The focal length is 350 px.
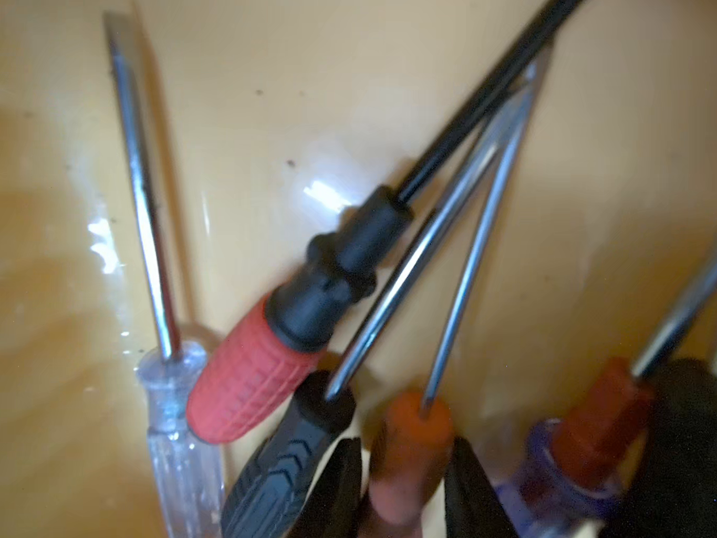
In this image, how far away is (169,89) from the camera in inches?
3.16

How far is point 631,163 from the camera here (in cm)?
6.2

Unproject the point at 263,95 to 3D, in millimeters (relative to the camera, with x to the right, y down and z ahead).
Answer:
(-20, -35, 77)

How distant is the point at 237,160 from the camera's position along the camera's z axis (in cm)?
8.5

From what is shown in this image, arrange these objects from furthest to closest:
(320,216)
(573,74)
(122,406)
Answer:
(122,406), (320,216), (573,74)

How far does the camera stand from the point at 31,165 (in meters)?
0.09

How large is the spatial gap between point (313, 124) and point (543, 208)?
0.169 ft

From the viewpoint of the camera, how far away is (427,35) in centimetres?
6.4

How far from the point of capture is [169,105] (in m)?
0.08

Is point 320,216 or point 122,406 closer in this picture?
point 320,216

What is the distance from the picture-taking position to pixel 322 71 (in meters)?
0.07

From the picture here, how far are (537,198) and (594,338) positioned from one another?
0.114 feet

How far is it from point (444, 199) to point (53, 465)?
0.14 metres

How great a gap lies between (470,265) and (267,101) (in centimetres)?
5.6

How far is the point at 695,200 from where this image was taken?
0.06 metres

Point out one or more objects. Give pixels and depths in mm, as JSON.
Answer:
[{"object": "orange-handled screwdriver", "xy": [410, 431], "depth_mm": 86}, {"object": "grey-black handle", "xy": [281, 475], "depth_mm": 92}]

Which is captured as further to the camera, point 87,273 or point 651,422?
point 87,273

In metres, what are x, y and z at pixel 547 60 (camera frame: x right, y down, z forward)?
(0.034, -0.035, 0.060)
